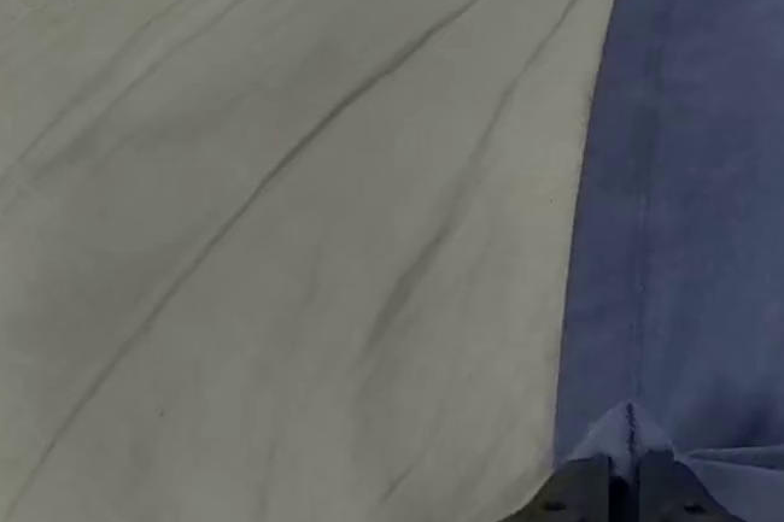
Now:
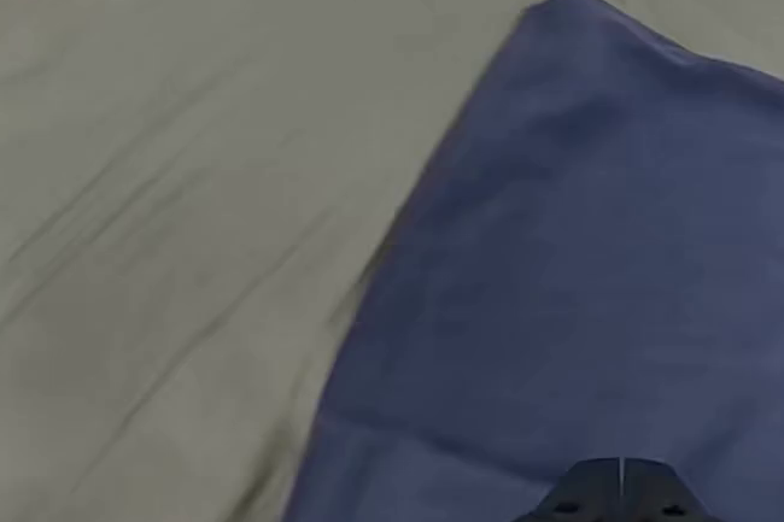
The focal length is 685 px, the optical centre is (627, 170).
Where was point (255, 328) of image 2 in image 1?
[433, 71]
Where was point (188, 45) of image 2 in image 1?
out of view
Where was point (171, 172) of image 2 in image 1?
out of view
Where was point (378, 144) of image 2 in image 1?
out of view
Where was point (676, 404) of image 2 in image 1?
out of view
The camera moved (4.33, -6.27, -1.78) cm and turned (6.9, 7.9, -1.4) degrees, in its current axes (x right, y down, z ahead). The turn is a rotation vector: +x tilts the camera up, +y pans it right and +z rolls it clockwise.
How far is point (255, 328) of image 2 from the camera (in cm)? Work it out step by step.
In image 1: (433, 71)
Lens distortion: too large to triangulate
Depth: about 21.1 cm
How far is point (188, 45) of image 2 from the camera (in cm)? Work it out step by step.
In image 1: out of view, so can't triangulate
Depth: about 28.5 cm
